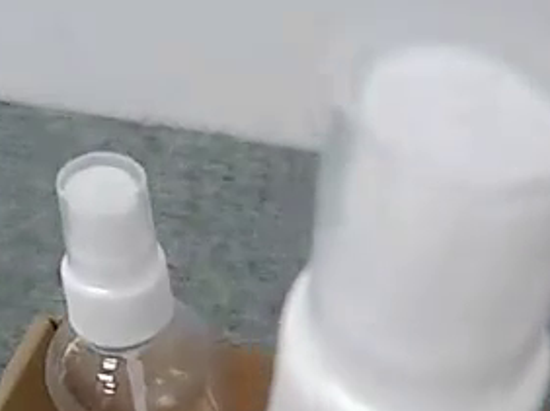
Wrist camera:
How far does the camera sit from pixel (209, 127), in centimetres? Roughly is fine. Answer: around 53 centimetres
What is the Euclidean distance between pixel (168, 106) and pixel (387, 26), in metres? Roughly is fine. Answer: around 0.14 metres
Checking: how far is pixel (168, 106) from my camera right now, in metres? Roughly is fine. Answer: around 0.52 metres
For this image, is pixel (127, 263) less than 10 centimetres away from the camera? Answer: no
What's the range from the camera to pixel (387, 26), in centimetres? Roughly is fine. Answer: around 45 centimetres
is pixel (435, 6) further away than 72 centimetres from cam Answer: no
